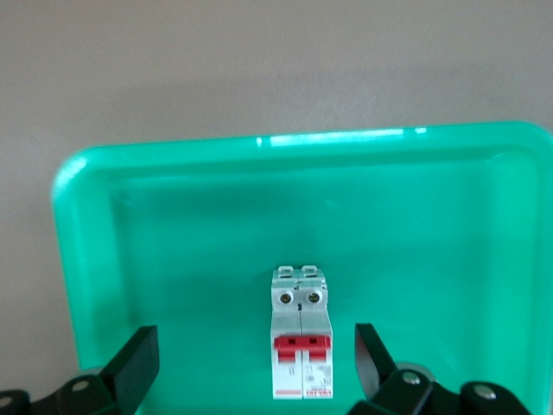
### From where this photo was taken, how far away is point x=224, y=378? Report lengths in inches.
10.5

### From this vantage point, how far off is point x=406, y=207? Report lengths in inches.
9.4

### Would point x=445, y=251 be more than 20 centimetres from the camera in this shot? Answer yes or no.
Yes.

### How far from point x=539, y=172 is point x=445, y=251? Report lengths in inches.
3.0

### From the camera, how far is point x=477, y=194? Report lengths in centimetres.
23.7

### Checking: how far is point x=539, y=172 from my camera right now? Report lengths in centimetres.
20.9

